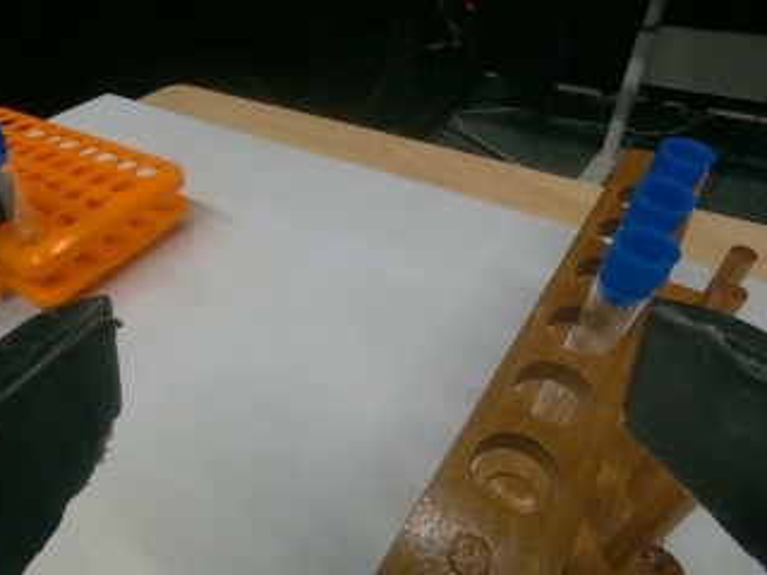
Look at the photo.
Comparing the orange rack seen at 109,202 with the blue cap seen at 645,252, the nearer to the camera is the blue cap.
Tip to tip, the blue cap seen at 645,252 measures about 2.2 cm.
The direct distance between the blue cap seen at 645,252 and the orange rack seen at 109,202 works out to 29.2 cm.
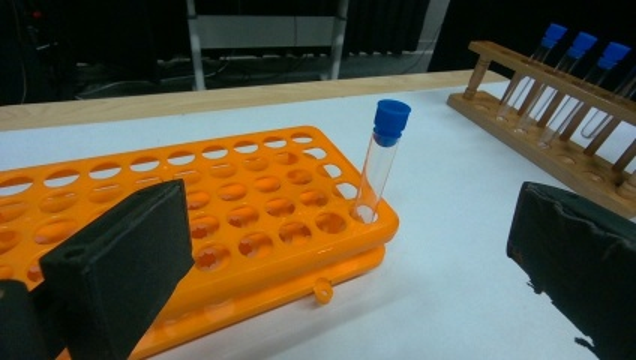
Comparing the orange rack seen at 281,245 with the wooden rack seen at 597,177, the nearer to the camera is the orange rack.
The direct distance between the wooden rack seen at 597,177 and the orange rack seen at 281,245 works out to 34.1 cm.
